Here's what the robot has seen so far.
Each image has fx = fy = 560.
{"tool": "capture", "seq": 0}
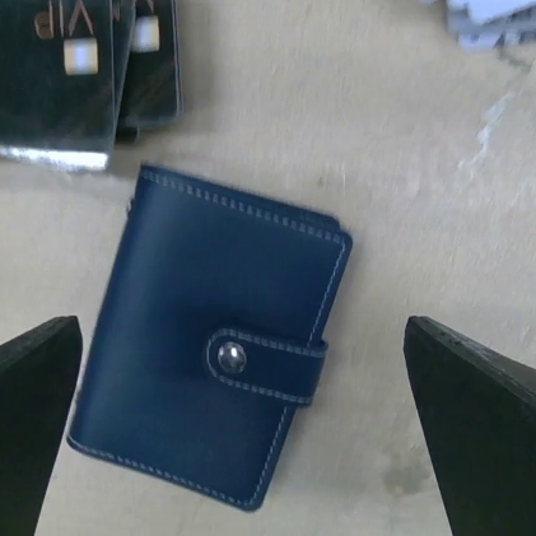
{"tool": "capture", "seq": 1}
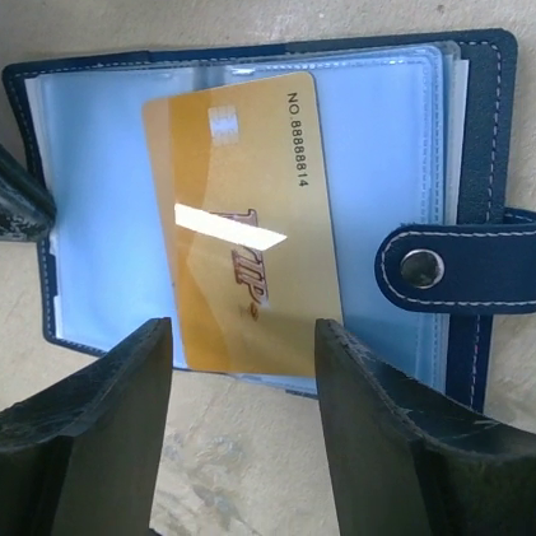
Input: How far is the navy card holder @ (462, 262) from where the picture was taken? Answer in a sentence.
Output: It's roughly 13.2 centimetres from the lens.
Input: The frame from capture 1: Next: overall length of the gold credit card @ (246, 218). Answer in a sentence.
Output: I'd guess 8.6 centimetres.
